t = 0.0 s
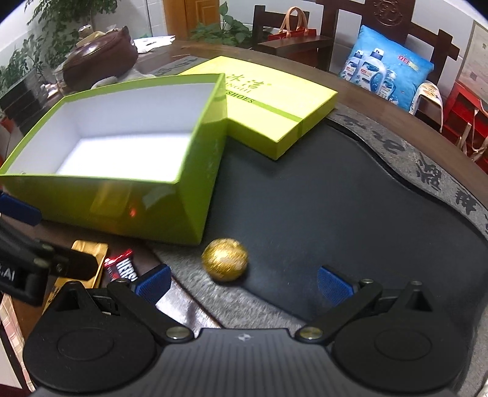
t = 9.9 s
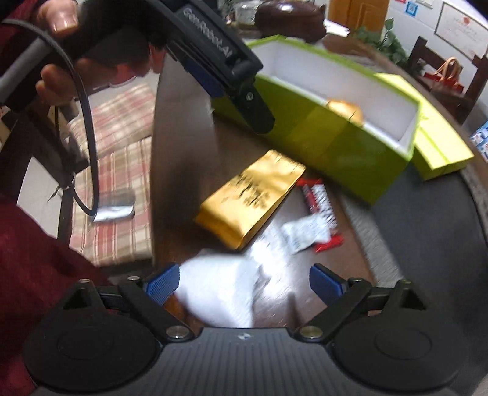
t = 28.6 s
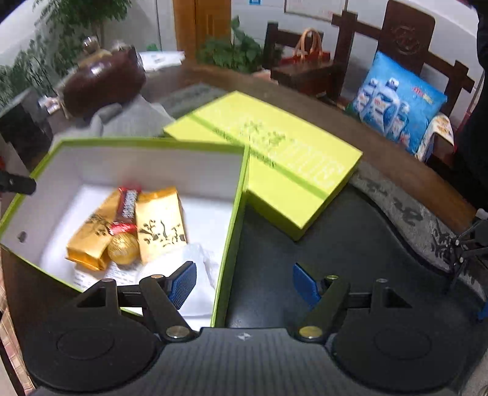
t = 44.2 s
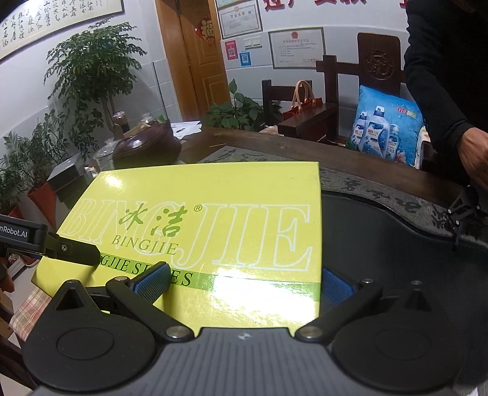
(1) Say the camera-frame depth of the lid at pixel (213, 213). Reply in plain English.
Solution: The camera is 170mm from the lid at pixel (213, 213).
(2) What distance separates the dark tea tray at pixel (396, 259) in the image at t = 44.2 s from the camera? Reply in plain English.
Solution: It's roughly 308mm from the lens.
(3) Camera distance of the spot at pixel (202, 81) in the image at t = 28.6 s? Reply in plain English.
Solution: Depth: 558mm.
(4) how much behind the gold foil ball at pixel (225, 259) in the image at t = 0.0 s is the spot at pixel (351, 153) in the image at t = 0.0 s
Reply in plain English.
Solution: Estimated 121mm.
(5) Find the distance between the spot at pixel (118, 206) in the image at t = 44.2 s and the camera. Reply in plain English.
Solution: Approximately 197mm.
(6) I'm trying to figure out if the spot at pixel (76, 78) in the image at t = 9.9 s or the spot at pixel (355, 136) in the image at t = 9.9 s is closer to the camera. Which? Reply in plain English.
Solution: the spot at pixel (76, 78) in the image at t = 9.9 s
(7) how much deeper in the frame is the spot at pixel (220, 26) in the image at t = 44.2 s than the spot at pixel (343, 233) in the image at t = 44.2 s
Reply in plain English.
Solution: Estimated 1131mm.
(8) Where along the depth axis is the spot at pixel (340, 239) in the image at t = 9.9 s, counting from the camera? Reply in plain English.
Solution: 226mm from the camera.
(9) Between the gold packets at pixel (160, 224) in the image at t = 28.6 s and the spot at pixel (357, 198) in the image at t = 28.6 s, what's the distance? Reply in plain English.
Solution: Around 284mm, point to point.
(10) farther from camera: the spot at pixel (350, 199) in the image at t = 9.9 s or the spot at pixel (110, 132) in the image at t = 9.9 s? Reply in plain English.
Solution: The spot at pixel (110, 132) in the image at t = 9.9 s lies farther out.
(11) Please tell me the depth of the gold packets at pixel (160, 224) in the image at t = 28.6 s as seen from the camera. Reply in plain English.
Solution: It's 246mm away.
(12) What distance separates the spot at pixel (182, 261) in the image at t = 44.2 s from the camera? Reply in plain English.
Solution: Around 146mm.
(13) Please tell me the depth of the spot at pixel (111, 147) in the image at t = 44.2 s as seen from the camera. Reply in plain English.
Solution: Approximately 704mm.
